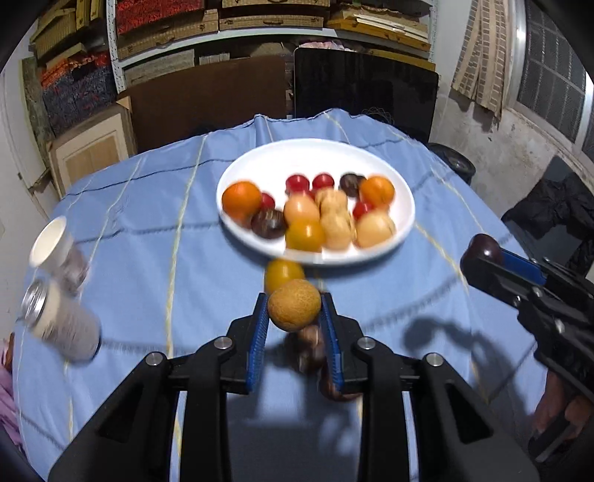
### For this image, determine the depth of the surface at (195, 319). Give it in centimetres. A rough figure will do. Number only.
20

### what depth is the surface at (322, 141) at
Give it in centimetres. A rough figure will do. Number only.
37

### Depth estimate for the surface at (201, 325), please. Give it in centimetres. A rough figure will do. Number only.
20

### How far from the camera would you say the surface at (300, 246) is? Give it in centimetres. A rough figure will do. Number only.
22

